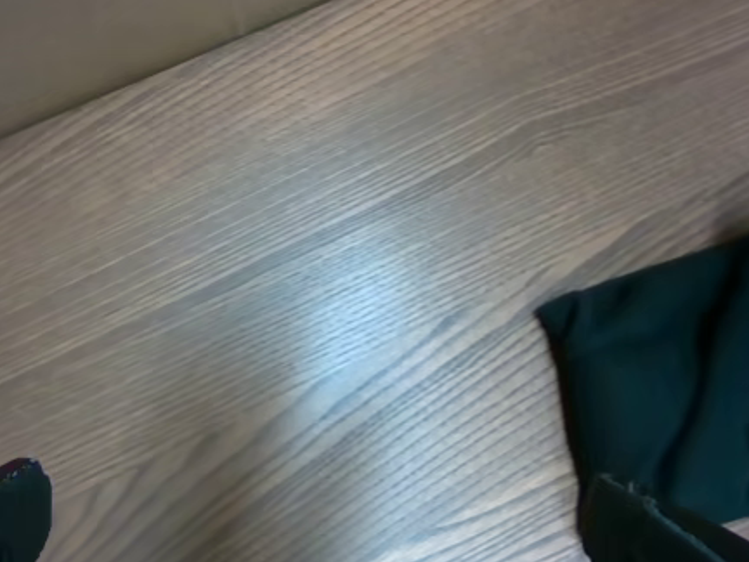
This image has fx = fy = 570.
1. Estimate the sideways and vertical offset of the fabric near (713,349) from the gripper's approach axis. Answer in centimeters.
Go 26.0 cm right and 12.4 cm down.
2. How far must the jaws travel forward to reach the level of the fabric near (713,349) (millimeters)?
Roughly 245 mm ahead of the tips.
